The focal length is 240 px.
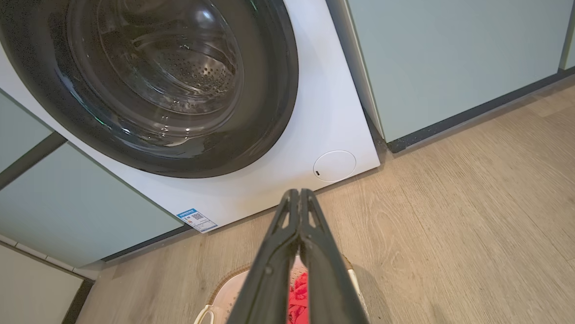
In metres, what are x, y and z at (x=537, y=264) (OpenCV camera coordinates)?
(0.425, 0.175, 0.380)

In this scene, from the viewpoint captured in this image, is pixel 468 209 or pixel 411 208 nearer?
pixel 468 209

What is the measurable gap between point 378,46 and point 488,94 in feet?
1.038

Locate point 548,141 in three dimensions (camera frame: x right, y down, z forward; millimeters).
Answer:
(588, -45, 500)

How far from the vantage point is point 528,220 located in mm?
427

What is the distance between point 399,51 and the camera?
0.457 meters

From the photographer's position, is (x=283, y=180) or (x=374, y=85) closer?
(x=374, y=85)

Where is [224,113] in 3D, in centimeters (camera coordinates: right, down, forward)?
(-13.4, -10.2, 51.5)

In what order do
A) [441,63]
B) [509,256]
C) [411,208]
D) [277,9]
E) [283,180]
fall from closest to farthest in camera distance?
1. [277,9]
2. [509,256]
3. [441,63]
4. [411,208]
5. [283,180]

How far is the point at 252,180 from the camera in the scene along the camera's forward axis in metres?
0.646

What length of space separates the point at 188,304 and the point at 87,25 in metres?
0.694

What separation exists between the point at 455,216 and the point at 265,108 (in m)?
0.456

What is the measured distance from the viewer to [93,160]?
0.586 m

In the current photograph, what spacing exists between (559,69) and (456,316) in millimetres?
606

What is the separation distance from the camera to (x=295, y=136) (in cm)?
55.4

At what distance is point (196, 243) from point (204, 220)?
0.135 metres

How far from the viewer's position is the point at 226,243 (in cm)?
76.6

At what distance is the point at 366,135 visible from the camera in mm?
570

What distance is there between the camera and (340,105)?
0.510 meters

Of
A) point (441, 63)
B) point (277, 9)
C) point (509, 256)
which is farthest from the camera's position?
point (441, 63)

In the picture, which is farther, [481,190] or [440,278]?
[481,190]

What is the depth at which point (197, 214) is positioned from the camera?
737 millimetres

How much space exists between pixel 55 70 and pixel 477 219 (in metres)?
0.844
